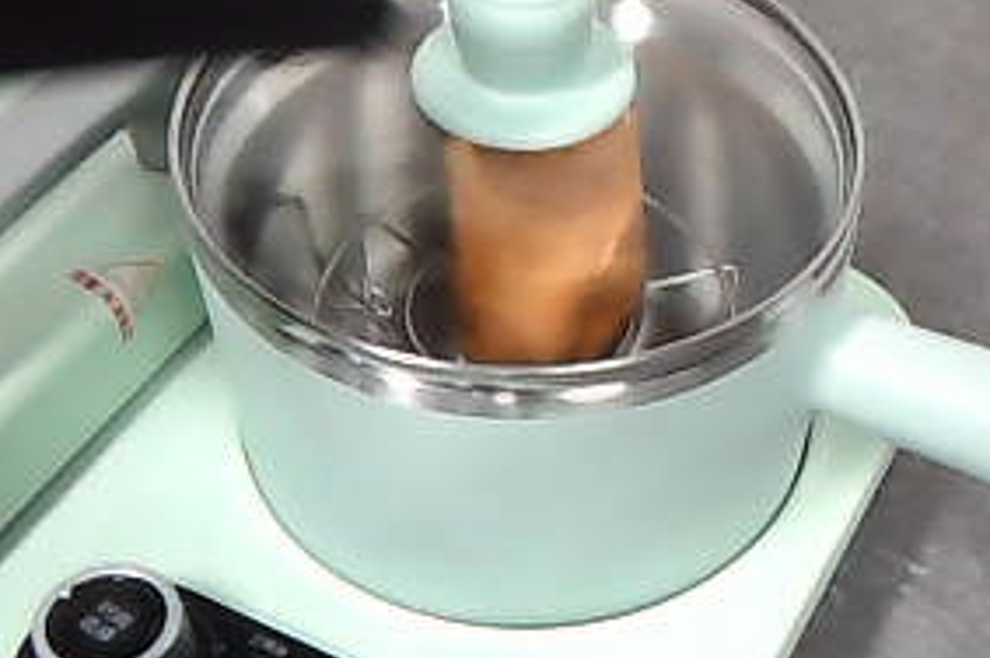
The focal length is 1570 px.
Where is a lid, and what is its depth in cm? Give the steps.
Location: (306, 155)
Opposite edges: (176, 171), (858, 171)
Size in the image = 858 - 176 = 682 px
Physical size ≈ 15.3 cm
Distance from the camera = focal length · physical size / size in the image = 1570 · 15.3 / 682 = 35.2 cm
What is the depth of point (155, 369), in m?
0.422
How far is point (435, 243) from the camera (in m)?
0.414
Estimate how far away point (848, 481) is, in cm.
42.0
